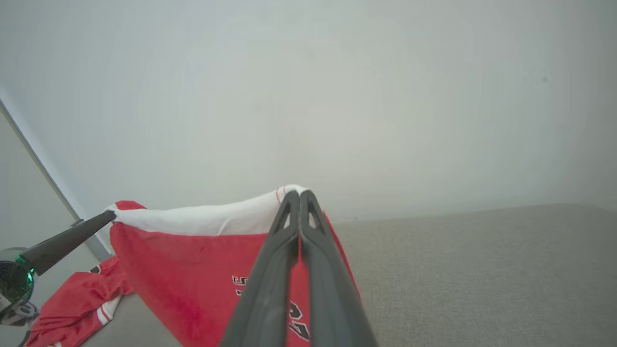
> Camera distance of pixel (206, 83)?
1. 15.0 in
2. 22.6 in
2.
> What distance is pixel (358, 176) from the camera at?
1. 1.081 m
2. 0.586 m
2.
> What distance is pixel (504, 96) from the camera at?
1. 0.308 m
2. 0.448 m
2.
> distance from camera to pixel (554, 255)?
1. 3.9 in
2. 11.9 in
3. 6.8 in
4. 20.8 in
2.
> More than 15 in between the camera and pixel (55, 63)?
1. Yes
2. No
1.
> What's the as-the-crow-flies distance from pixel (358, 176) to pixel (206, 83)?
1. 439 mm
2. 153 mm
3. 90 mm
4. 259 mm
1.
